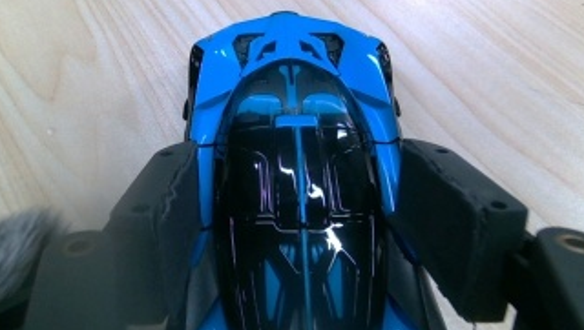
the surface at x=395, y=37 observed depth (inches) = 6.6
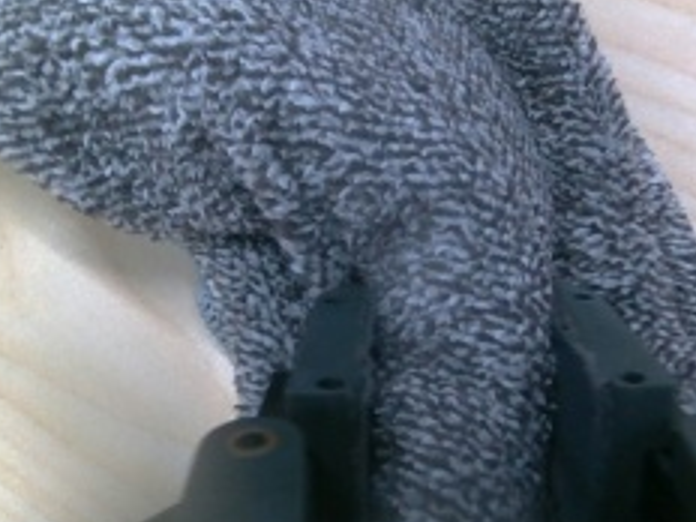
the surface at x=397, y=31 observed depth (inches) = 3.7
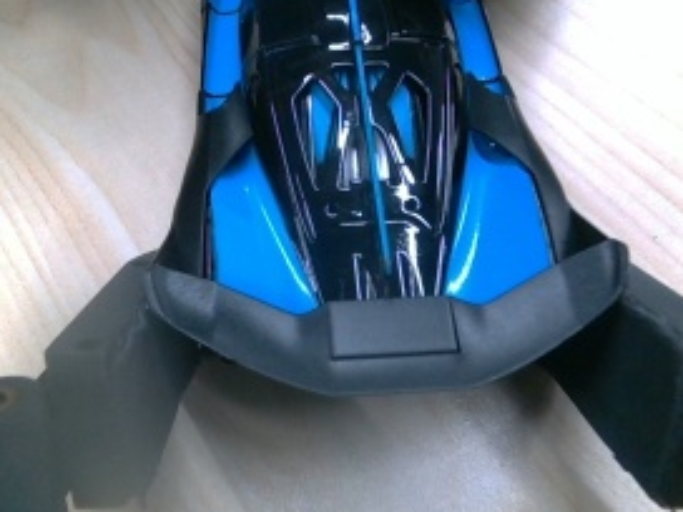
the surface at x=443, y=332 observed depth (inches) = 2.6
